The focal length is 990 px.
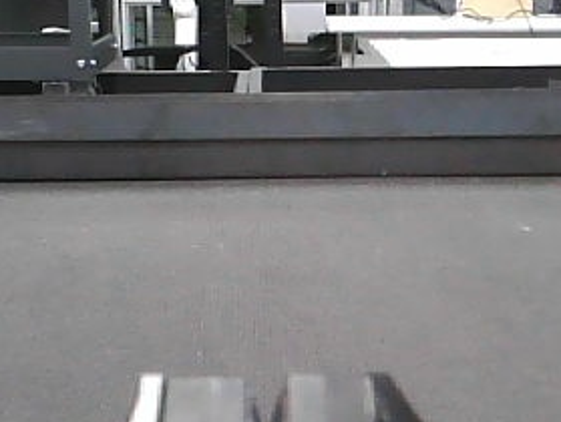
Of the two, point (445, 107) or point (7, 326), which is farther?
point (445, 107)

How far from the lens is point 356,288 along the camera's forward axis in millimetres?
669

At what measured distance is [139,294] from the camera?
0.666 m

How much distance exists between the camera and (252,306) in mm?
641

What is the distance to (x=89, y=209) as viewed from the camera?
33.51 inches

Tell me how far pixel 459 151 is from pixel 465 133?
1.8cm

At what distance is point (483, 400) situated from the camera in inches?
20.42

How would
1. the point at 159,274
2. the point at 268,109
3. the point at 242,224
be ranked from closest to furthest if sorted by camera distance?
the point at 159,274 < the point at 242,224 < the point at 268,109

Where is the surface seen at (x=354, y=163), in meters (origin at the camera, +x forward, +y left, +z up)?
(0.937, -0.070, 0.045)

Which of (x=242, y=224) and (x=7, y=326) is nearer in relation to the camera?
(x=7, y=326)

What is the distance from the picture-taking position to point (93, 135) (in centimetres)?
93.5

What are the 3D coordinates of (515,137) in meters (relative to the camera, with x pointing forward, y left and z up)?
(0.932, -0.220, 0.069)

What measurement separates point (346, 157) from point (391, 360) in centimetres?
39.6

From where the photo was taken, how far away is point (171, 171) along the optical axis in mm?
942

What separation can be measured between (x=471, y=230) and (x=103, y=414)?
1.254ft

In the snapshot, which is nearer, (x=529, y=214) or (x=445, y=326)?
(x=445, y=326)

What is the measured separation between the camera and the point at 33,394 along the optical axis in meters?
0.525

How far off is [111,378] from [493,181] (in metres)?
0.493

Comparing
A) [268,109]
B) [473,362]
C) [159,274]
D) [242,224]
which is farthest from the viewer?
[268,109]

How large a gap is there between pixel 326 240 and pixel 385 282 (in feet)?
0.325

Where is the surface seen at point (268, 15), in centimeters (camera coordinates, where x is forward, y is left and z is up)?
(185.3, 2.3, 37.2)

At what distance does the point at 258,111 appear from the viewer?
929 mm

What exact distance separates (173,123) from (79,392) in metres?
0.443
